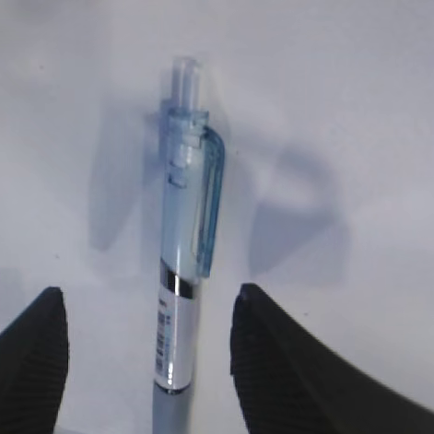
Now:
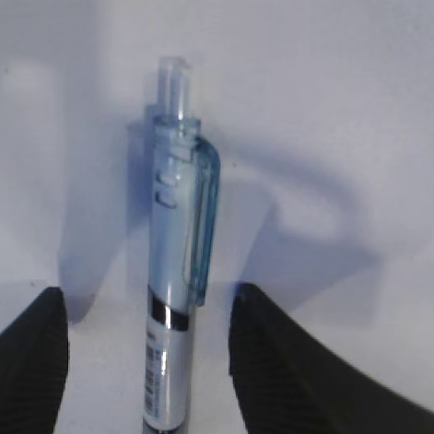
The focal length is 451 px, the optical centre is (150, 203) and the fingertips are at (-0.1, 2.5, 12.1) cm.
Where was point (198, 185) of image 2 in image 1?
[205, 169]
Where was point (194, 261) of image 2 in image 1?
[201, 237]
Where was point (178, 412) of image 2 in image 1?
[185, 373]
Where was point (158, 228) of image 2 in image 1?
[170, 206]
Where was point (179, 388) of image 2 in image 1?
[186, 351]
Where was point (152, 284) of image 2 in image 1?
[164, 255]
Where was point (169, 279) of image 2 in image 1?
[178, 251]
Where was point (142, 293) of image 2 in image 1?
[154, 265]
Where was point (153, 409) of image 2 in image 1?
[163, 370]
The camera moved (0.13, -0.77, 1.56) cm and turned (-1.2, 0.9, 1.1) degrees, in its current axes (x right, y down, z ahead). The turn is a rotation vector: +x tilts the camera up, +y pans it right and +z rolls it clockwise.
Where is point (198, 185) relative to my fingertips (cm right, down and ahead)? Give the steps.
Match in image 1: (205, 169)
Lens distortion: small
Corrected for the turn = (205, 169) rotated by (1.2, -0.9, -1.1) degrees = (197, 159)
Shift in y = 159 - 185 = -26 px
Pixels from centre = 159 - 203 = -44 px
Depth = (focal length · move down - pixels from centre · move ahead) / shift = (451 · (-0.77) - (-44) · 1.56) / (-26) = (-347.27 - (-68.64)) / (-26) = -278.63 / (-26) = 10.7 cm
Right of the camera = (x - centre x) · depth / focal length = (198 - 150) · 10.7 / 451 = 1.1 cm
Down from the camera = (y - centre y) · depth / focal length = (185 - 203) · 10.7 / 451 = -0.4 cm
Offset = (right, down, depth) - fingertips = (1.1, -0.4, 10.7) - (-0.1, 2.5, 12.1) = (1.2, -2.9, -1.4) cm
Between the fingers? no
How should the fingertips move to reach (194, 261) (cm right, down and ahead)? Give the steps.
Match in image 1: (201, 237)
Lens distortion: small
Corrected for the turn = (201, 237) rotated by (1.2, -0.9, -1.1) degrees = (194, 227)
Shift in y = 227 - 261 = -34 px
Pixels from centre = 227 - 203 = 24 px
Depth = (focal length · move down - pixels from centre · move ahead) / shift = (451 · (-0.77) - 24 · 1.56) / (-34) = (-347.27 - 37.44) / (-34) = -384.71 / (-34) = 11.3 cm
Right of the camera = (x - centre x) · depth / focal length = (194 - 150) · 11.3 / 451 = 1.1 cm
Down from the camera = (y - centre y) · depth / focal length = (261 - 203) · 11.3 / 451 = 1.5 cm
Offset = (right, down, depth) - fingertips = (1.1, 1.5, 11.3) - (-0.1, 2.5, 12.1) = (1.2, -1.0, -0.8) cm
Between the fingers? maybe
